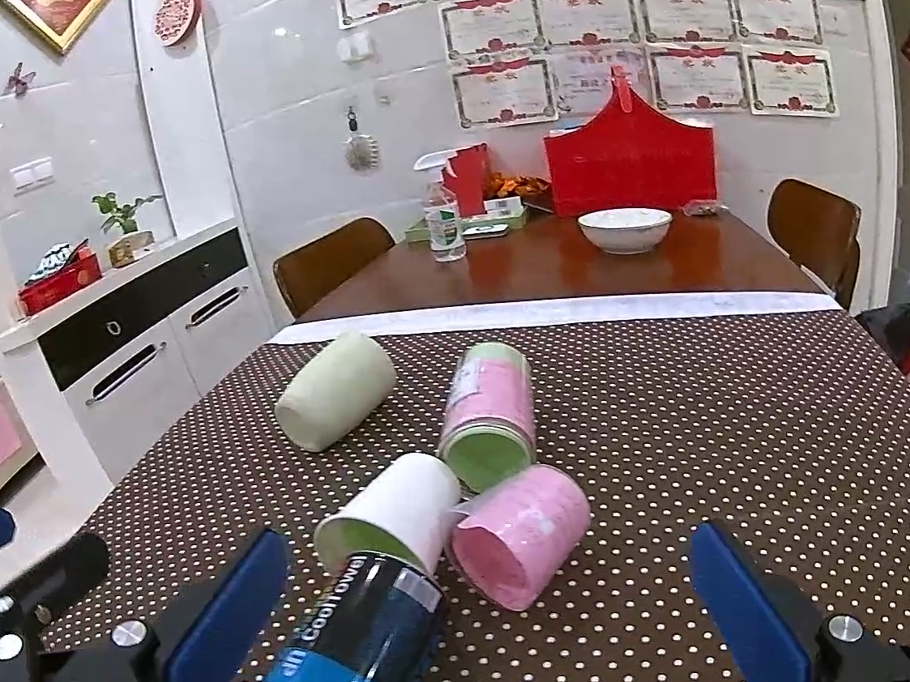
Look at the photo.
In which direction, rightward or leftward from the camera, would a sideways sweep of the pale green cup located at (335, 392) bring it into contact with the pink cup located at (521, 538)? rightward
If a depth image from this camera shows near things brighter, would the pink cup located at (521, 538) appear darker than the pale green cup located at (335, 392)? no
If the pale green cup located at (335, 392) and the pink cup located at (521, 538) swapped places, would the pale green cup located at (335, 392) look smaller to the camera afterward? no
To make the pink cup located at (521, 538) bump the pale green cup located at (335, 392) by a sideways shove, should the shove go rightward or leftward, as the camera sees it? leftward
